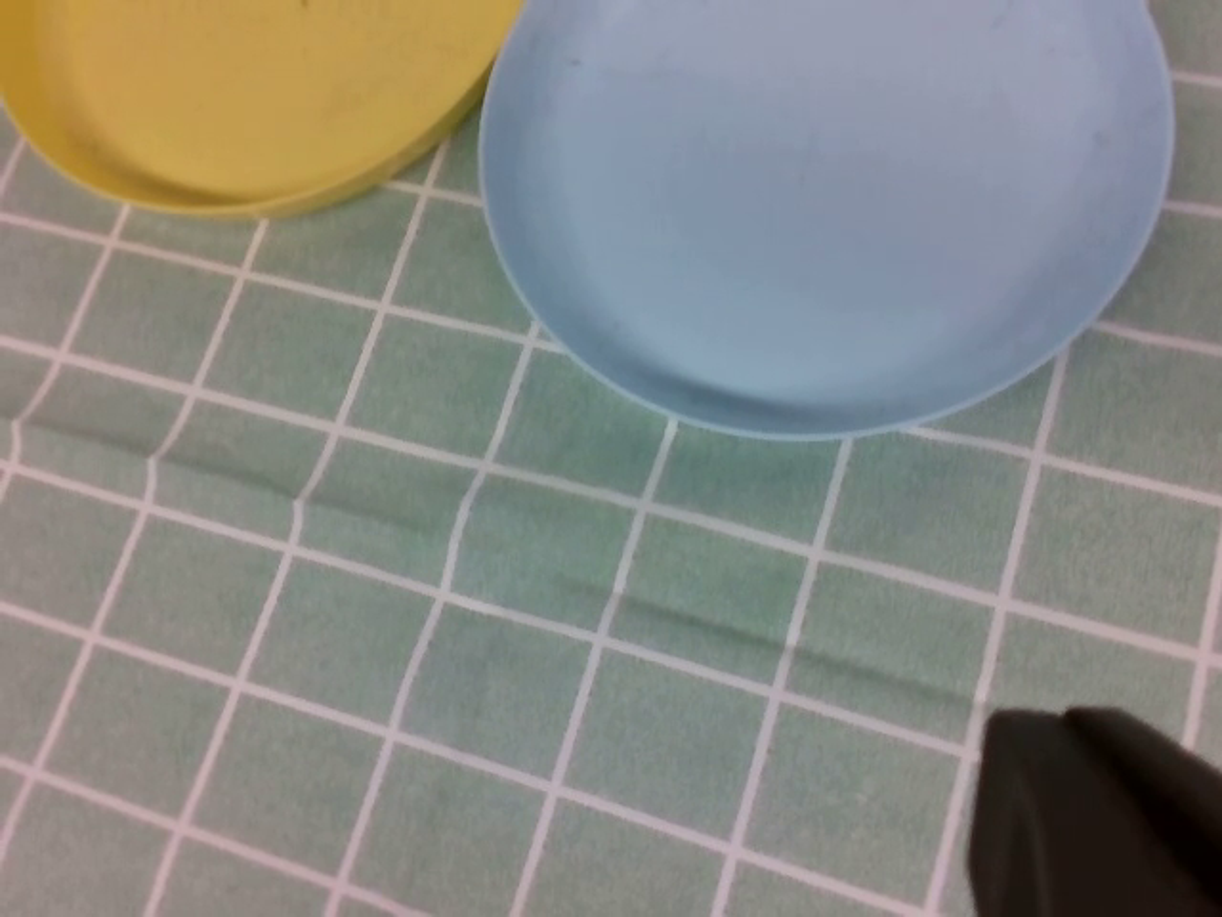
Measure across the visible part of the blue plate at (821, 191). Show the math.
Real size ≈ 18.1 cm
Edge pixels: (487, 219), (1156, 219)
Size in the image = 1156 − 487 = 669 px
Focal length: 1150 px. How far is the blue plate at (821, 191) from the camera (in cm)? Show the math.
Depth = focal length × real size / size in the image = 1150 × 18.1 / 669 = 31.1 cm
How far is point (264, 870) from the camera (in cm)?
31.3
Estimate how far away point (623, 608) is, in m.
0.32
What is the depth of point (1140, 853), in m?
0.09
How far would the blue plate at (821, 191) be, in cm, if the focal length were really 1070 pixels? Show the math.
Depth = focal length × real size / size in the image = 1070 × 18.1 / 669 = 28.9 cm
